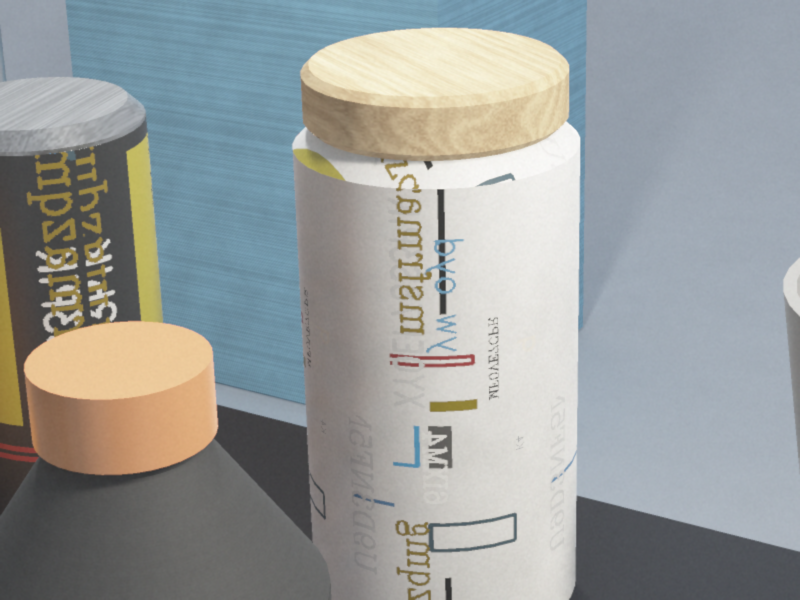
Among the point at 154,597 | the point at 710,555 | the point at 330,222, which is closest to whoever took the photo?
the point at 154,597

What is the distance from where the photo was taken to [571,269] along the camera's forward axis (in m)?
0.45

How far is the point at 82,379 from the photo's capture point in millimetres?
295

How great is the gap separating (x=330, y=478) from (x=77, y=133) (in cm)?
10.4

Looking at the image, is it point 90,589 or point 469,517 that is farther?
point 469,517

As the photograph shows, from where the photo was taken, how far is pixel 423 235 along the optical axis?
42.4cm

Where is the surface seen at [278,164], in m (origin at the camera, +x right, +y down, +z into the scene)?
(-0.130, -0.145, 2.009)

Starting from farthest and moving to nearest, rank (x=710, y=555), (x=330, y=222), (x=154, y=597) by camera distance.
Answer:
(x=710, y=555), (x=330, y=222), (x=154, y=597)

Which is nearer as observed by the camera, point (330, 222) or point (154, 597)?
point (154, 597)

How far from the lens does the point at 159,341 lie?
0.31 m

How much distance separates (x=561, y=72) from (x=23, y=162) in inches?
5.01

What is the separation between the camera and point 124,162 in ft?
1.49

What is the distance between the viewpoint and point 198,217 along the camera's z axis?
6.869ft

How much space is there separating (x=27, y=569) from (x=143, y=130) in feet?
0.61

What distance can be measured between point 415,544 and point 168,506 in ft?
0.55

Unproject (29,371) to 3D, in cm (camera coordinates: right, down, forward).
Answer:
(-5.9, 1.1, 29.8)

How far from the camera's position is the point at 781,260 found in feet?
8.12

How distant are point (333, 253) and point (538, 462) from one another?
0.07m

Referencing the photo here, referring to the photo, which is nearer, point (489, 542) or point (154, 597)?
point (154, 597)

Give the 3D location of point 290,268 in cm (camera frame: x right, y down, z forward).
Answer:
(-11.9, -3.4, 205.0)

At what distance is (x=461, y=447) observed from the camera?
44.5 cm

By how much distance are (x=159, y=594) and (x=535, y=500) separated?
0.592 feet

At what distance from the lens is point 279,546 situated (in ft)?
1.02
